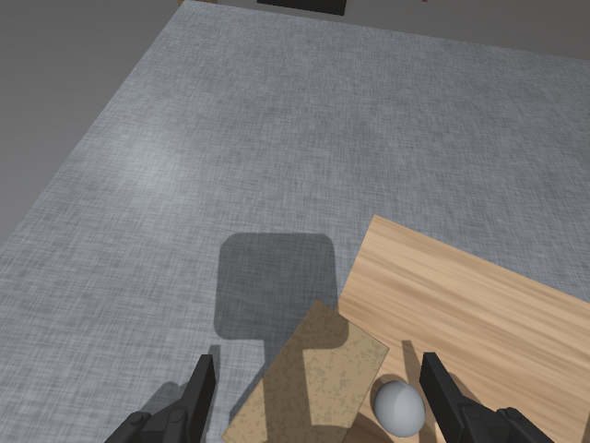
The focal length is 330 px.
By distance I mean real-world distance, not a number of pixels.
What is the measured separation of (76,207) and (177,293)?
0.102m

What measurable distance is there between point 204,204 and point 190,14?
0.308 meters

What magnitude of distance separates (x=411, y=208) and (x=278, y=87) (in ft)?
0.609

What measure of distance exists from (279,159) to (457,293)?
0.553 ft

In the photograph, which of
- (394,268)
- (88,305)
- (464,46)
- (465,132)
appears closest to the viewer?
(88,305)

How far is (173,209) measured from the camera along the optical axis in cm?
24.1

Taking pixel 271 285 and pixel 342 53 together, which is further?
pixel 342 53

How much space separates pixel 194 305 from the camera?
20.1cm

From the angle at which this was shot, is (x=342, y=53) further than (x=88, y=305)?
Yes

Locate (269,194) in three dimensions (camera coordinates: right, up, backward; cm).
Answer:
(-2.0, 2.1, -25.7)

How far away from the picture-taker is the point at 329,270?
0.223 metres

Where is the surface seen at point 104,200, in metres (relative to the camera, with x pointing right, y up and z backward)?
(-0.137, 0.015, -0.239)

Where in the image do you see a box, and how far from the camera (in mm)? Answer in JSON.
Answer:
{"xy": [312, 384], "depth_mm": 148}

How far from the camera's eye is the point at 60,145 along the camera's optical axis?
1423 millimetres

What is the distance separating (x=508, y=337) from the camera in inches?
8.15

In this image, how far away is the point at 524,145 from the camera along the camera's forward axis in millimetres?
325

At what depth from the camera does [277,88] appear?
341mm

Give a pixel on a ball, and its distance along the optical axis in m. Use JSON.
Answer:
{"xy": [399, 409], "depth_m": 0.156}

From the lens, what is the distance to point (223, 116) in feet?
1.006
